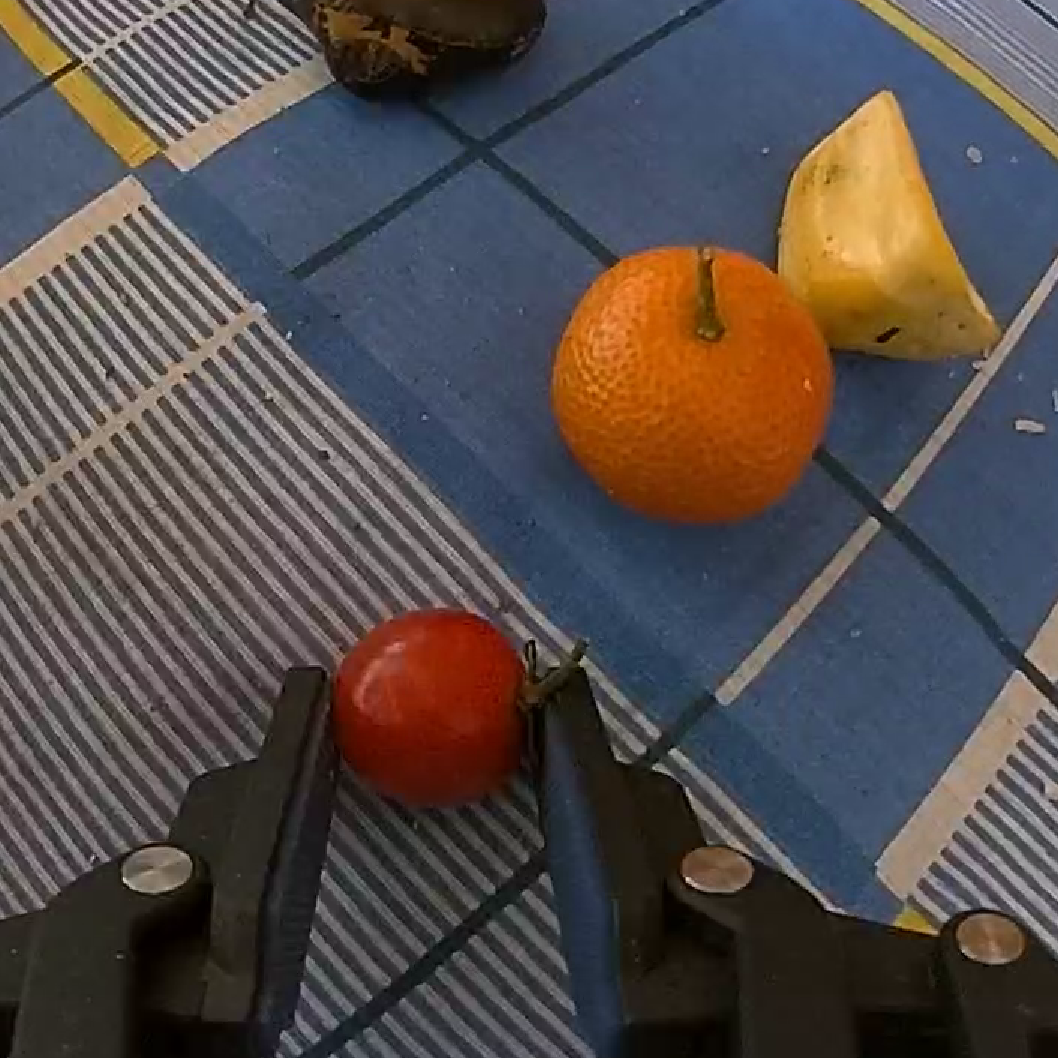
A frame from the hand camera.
Question: To crop the small red tomato at (432, 684) out of this picture while leaving the orange at (690, 366) in, which edge, right or left, should the crop come from?
Answer: left

Question: Turn this photo 90° to the right: does the small red tomato at (432, 684) end up below or above the orange at (690, 366)?
Answer: above

